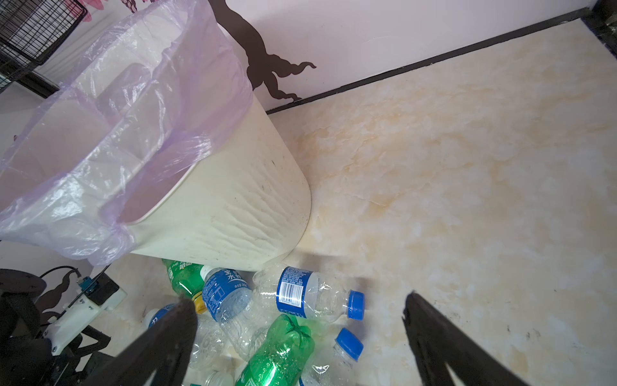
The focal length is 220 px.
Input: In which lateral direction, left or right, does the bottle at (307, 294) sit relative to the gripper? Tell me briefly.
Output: Right, I think.
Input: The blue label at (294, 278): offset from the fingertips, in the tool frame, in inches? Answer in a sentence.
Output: It's 0.2 inches to the left, 6.1 inches down and 5.9 inches forward in the gripper's frame.
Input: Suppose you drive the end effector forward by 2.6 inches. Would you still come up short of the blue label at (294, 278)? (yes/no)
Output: Yes.
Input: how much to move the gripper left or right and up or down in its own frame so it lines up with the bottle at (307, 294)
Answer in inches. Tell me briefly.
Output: You'd move 0.5 inches to the right and 6.2 inches down.
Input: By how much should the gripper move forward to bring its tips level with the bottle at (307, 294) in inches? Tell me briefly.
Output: Looks like 5.0 inches.
